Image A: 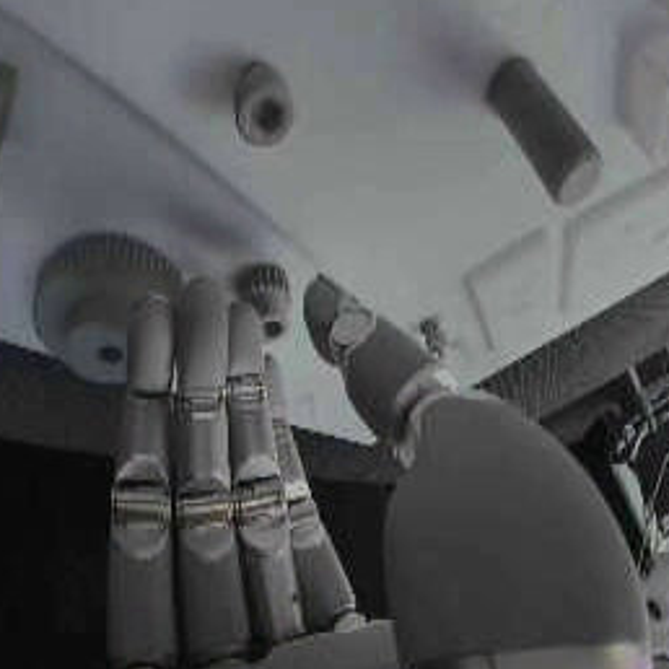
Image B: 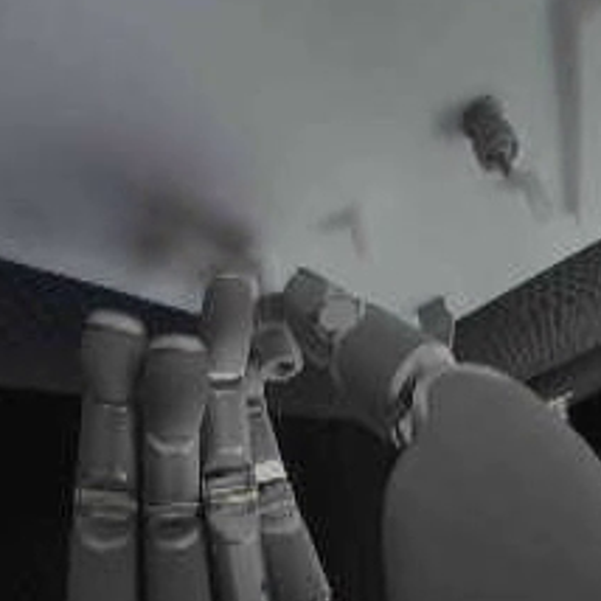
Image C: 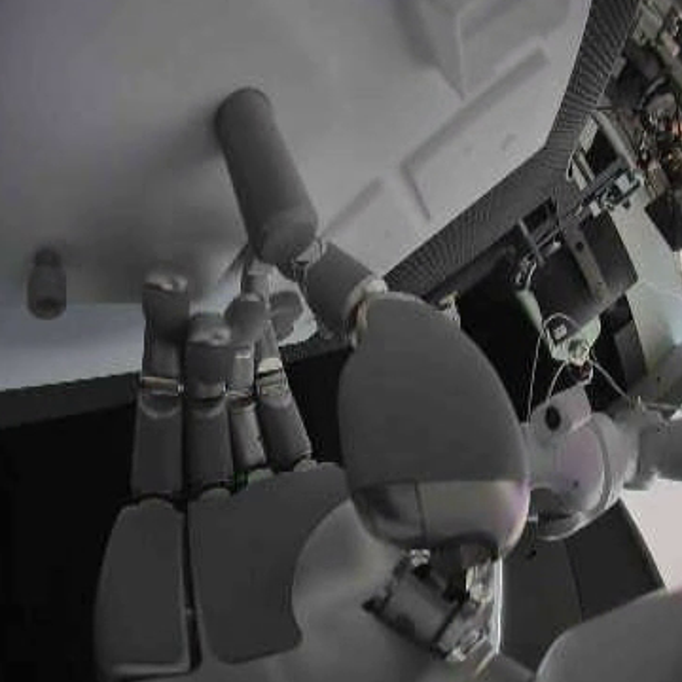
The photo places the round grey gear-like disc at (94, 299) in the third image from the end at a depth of 10.7 cm.
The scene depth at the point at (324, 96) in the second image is 10.0 cm.
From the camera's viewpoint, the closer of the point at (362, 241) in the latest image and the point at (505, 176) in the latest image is the point at (362, 241) in the latest image.
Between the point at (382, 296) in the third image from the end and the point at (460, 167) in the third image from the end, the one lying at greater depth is the point at (382, 296) in the third image from the end.
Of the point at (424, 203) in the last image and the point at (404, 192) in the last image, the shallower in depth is the point at (404, 192) in the last image.
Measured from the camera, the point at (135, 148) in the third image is 4.6 cm away.
